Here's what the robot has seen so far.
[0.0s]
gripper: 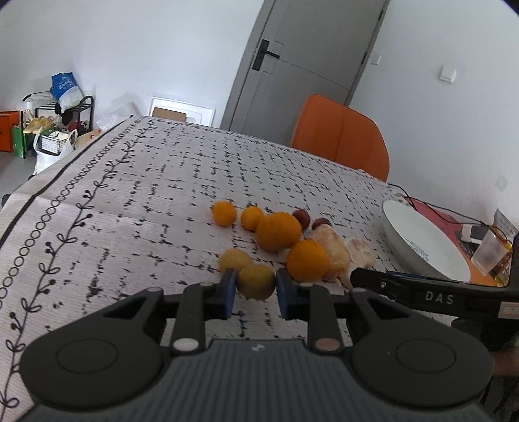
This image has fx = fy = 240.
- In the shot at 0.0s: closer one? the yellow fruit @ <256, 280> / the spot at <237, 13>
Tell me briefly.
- The yellow fruit @ <256, 280>.
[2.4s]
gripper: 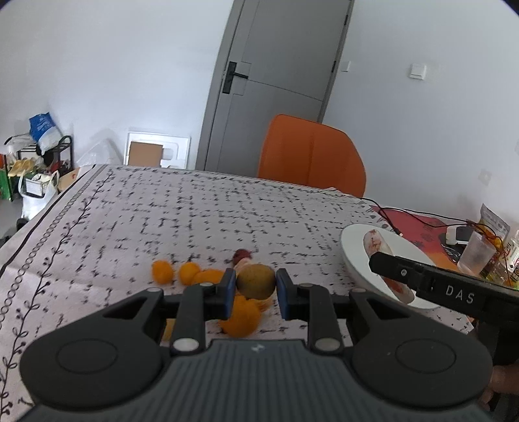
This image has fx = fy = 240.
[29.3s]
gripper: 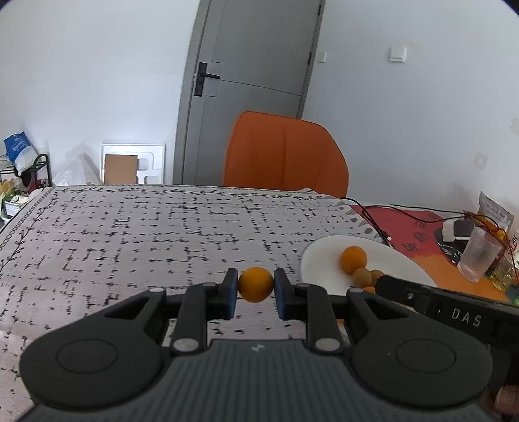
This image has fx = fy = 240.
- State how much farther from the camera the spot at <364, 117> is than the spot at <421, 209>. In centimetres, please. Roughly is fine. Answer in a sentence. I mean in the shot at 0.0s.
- The gap is 27 cm.
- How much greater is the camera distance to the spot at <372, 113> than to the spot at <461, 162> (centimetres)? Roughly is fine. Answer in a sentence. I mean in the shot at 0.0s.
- My estimate is 64 cm.
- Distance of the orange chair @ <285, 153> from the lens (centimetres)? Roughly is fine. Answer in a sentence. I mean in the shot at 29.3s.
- That's 81 cm.
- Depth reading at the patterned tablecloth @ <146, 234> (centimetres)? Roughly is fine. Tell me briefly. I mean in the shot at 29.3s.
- Estimated at 31 cm.
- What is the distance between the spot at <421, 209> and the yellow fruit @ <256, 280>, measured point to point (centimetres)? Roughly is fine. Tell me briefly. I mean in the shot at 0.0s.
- Around 68 cm.
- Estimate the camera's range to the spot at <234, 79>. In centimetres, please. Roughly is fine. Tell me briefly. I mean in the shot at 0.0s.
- 147 cm.
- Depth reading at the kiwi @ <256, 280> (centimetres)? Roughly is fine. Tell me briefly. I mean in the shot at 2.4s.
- Looks like 13 cm.
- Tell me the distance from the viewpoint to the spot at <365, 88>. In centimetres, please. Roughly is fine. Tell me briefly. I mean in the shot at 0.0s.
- Roughly 148 cm.
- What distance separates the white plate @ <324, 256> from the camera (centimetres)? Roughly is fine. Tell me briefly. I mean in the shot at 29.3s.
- Looks like 30 cm.
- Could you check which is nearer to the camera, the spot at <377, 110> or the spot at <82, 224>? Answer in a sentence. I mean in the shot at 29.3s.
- The spot at <82, 224> is nearer.
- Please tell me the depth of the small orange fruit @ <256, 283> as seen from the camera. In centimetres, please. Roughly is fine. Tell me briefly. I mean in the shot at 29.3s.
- Roughly 13 cm from the viewpoint.
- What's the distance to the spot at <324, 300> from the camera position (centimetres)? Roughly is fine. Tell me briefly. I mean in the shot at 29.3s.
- Approximately 9 cm.
